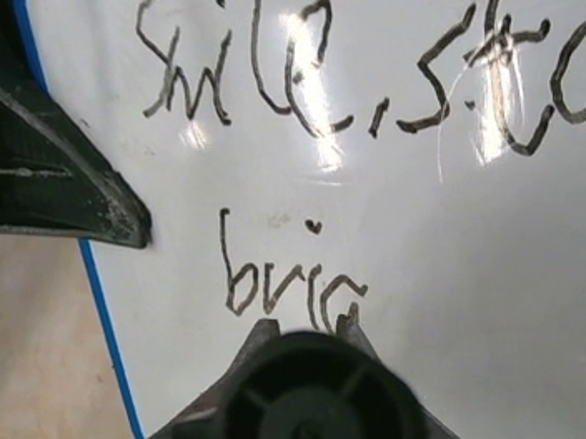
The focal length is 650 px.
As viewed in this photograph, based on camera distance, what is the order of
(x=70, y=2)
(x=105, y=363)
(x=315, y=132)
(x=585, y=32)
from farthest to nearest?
(x=105, y=363) → (x=70, y=2) → (x=315, y=132) → (x=585, y=32)

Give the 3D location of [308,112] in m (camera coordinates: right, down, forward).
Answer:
(0.004, -0.029, 0.180)

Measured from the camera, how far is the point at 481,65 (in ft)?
0.477

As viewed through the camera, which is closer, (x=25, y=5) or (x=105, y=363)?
(x=25, y=5)

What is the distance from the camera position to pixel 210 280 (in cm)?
22.6

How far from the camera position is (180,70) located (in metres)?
0.204

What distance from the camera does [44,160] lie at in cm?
24.0

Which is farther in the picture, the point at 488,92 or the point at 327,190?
the point at 327,190

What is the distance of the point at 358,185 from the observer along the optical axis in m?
0.179

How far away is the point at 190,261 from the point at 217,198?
0.028 m

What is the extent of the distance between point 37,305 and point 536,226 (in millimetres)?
369

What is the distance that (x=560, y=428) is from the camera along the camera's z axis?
165mm

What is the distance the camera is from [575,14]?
5.10 inches

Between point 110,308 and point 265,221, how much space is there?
0.310 ft

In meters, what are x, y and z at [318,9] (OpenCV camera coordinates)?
(0.007, -0.053, 0.167)

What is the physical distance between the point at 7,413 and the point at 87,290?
10.0 cm

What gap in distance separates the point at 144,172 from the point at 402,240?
98mm

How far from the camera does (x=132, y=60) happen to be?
0.705ft

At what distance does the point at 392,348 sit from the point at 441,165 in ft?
0.202

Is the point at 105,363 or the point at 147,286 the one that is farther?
the point at 105,363

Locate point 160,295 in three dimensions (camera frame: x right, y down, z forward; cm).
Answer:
(-4.9, 2.8, 24.3)

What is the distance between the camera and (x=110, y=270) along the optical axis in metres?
0.256

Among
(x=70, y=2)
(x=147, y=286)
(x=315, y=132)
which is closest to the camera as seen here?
(x=315, y=132)
